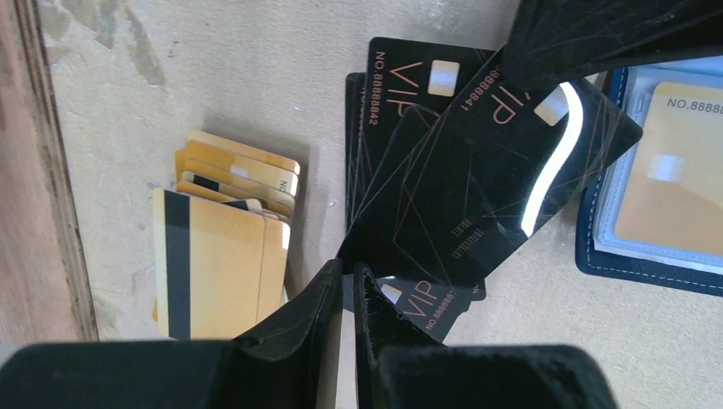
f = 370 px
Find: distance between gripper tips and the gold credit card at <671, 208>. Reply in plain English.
My estimate: 4.6 in.
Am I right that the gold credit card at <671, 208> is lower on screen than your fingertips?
No.
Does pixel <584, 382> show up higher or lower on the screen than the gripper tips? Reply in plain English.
Pixel <584, 382> is lower in the 2D image.
